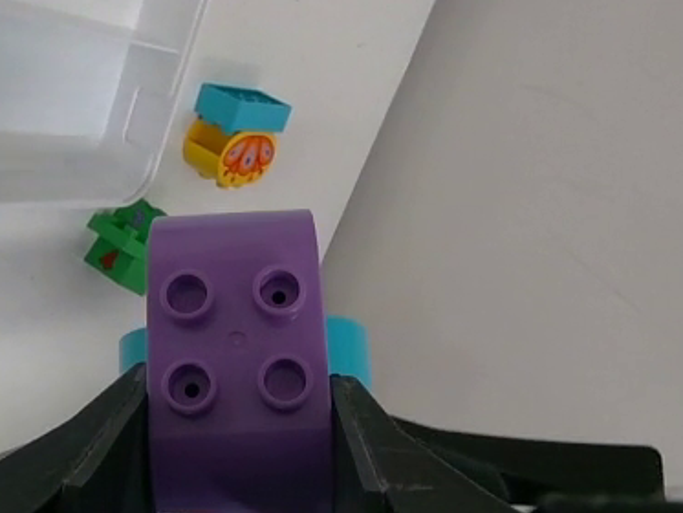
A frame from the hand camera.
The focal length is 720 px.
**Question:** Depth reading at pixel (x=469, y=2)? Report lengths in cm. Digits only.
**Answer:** 75.0

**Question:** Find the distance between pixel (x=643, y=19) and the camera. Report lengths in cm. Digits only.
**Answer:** 68.8

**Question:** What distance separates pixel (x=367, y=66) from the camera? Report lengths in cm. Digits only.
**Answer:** 63.9

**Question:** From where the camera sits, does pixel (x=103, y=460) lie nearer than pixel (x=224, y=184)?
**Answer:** Yes.

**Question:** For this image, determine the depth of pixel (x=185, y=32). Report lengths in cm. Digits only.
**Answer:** 36.2

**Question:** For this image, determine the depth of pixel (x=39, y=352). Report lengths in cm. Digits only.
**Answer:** 43.9

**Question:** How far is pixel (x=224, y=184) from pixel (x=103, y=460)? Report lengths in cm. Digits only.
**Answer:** 39.3

